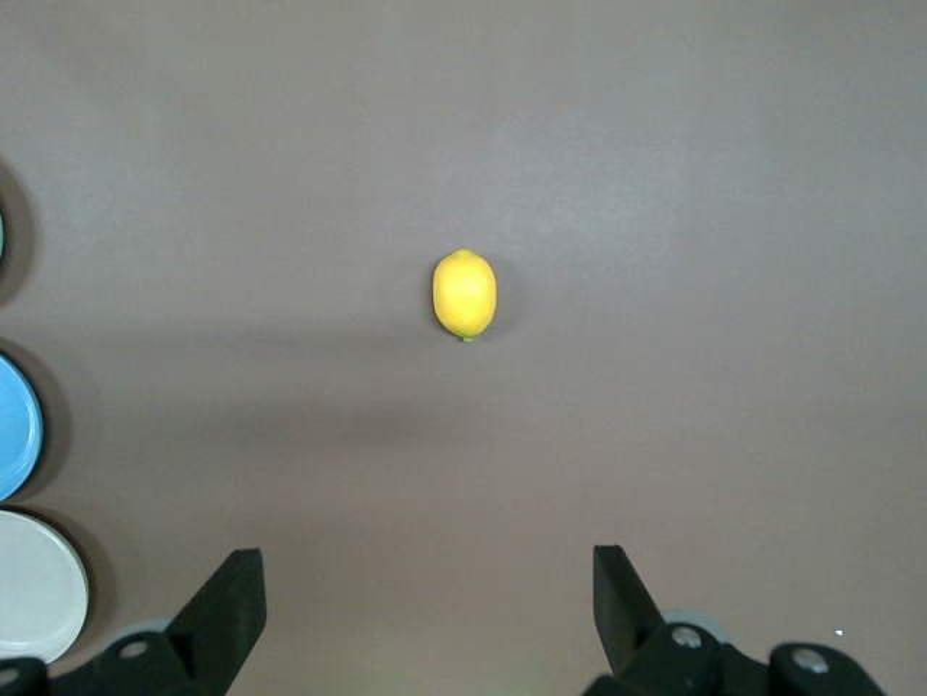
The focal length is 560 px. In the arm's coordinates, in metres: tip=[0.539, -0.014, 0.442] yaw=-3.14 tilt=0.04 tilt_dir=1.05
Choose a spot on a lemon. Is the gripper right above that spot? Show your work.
Lemon: pixel (465, 279)
Where the gripper would land: (461, 343)
Gap right in the picture ≈ 0.006 m
Gap up in the picture ≈ 0.070 m
Picture right, in the arm's axes = (cos(yaw), sin(yaw)) = (cos(-3.14), sin(-3.14)) = (-1.000, -0.002)
Picture up, in the arm's axes = (-sin(yaw), cos(yaw)) = (0.002, -1.000)
Move = gap right * picture right + gap up * picture up = 0.006 * (-1.000, -0.002) + 0.070 * (0.002, -1.000) = (-0.006, -0.070) m
Goal = tip + move = (0.539, -0.014) + (-0.006, -0.070) = (0.533, -0.084) m
Length of the move = sqrt((-0.006)^2 + (-0.070)^2) = 0.070 m
Lined up (within 0.02 m)? 0.070 >= 0.02, so no
